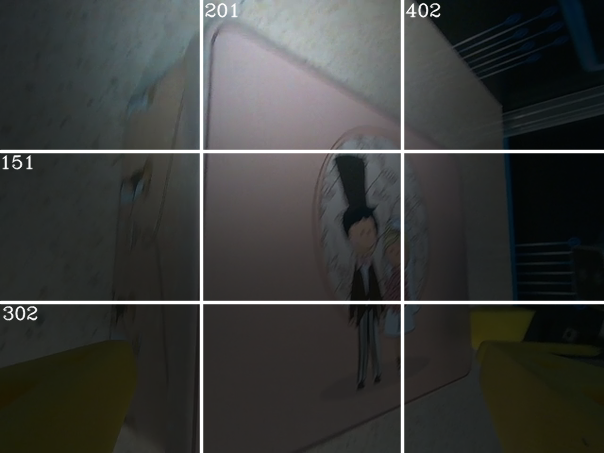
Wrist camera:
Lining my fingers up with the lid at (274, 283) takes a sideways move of 14 mm to the left.
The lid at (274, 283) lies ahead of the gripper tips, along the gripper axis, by 56 mm.
